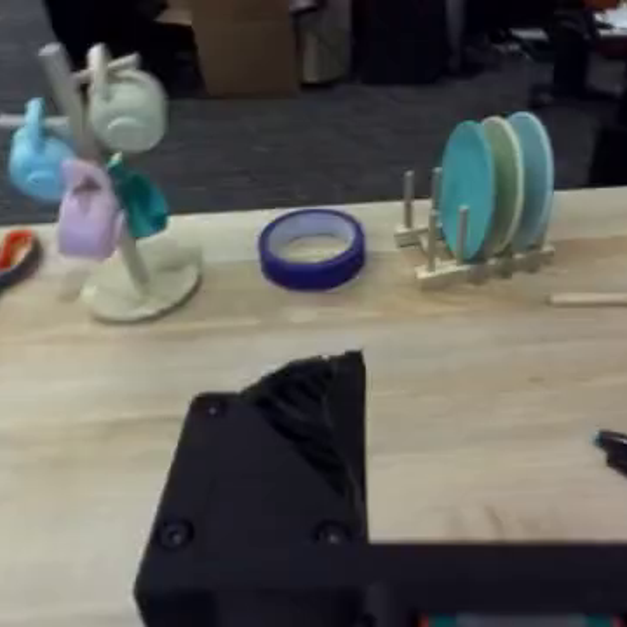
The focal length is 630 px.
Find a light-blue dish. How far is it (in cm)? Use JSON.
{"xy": [530, 129], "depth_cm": 51.9}
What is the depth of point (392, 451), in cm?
42.7
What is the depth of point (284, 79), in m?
3.069
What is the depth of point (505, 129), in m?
0.510
